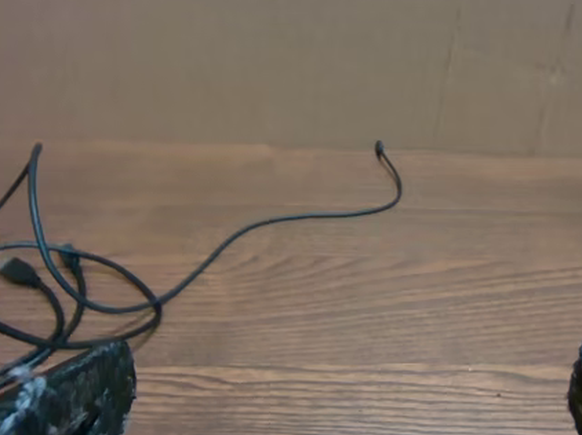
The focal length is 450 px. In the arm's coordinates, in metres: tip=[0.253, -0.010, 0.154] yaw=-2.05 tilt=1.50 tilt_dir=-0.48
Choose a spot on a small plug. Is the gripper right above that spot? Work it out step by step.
Small plug: pixel (15, 270)
Spot straight below the gripper: below the image
Gap right in the image ≈ -0.261 m
Gap up in the image ≈ 0.212 m
Image right, in the arm's axes = (cos(yaw), sin(yaw)) = (cos(-2.05), sin(-2.05)) = (-0.461, -0.887)
Image up, in the arm's axes = (-sin(yaw), cos(yaw)) = (0.887, -0.461)
Move = gap right × image right + gap up × image up = -0.261 × (-0.461, -0.887) + 0.212 × (0.887, -0.461) = (0.308, 0.134) m
Target = tip + move = (0.253, -0.010) + (0.308, 0.134) = (0.561, 0.124) m
Length of the move = √(0.308² + 0.134²) = 0.336 m
Lined up (within 0.02 m)? 0.336 ≥ 0.02, so no
